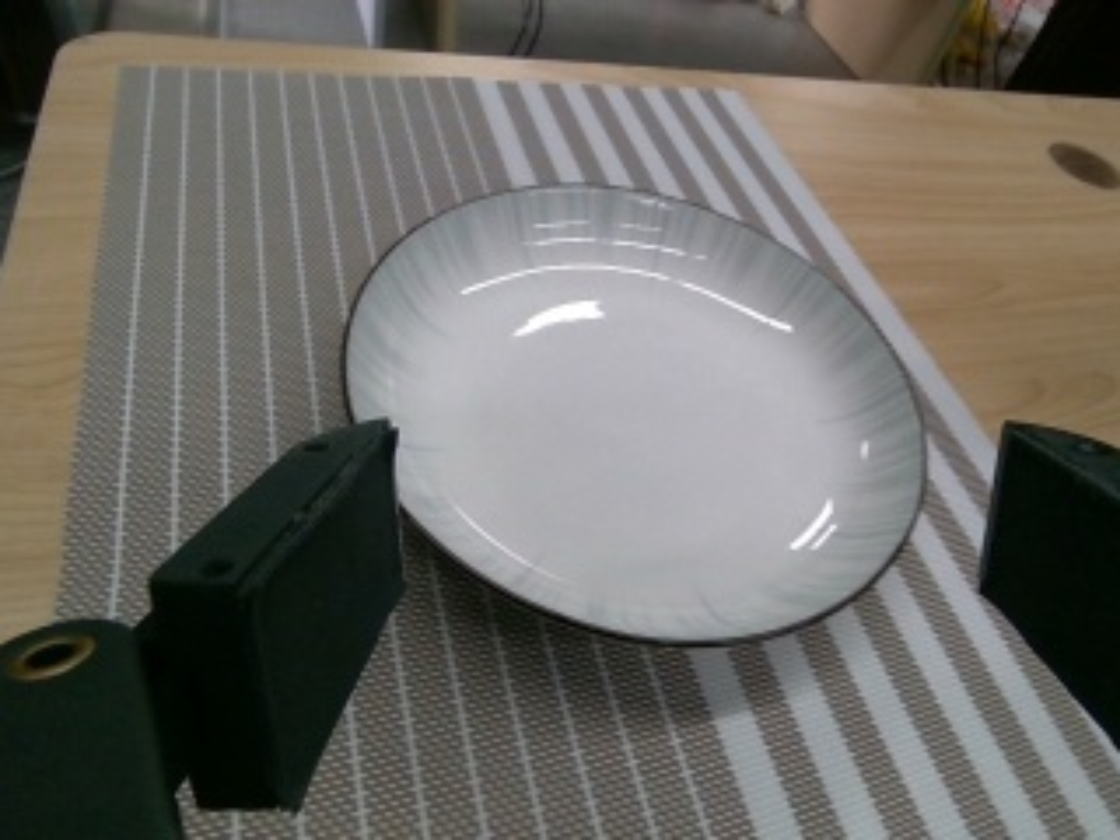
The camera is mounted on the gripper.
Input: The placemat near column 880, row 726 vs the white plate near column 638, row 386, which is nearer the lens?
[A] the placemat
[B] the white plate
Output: A
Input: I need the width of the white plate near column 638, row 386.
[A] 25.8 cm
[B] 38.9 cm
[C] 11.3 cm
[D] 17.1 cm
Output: D
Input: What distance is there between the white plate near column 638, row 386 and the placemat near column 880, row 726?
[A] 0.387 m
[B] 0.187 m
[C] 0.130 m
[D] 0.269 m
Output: C
